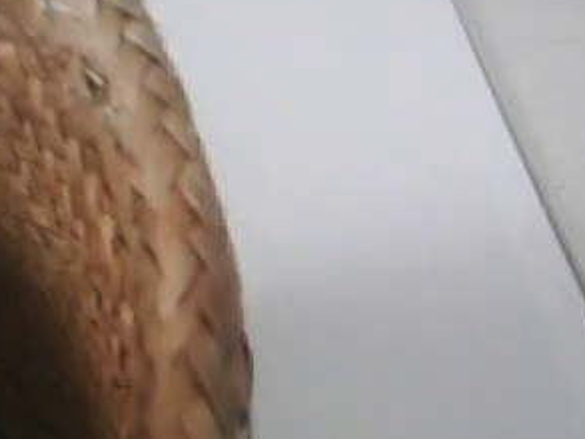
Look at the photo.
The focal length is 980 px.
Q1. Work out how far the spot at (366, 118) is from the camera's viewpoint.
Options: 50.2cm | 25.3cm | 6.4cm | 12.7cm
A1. 50.2cm

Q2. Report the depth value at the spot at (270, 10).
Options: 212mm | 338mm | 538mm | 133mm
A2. 538mm

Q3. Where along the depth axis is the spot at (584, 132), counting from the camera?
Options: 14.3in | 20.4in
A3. 20.4in

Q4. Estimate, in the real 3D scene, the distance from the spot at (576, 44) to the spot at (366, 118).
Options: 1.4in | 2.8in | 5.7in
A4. 5.7in

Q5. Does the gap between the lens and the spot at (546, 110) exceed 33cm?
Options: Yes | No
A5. Yes

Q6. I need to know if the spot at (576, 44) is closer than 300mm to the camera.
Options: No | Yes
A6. No

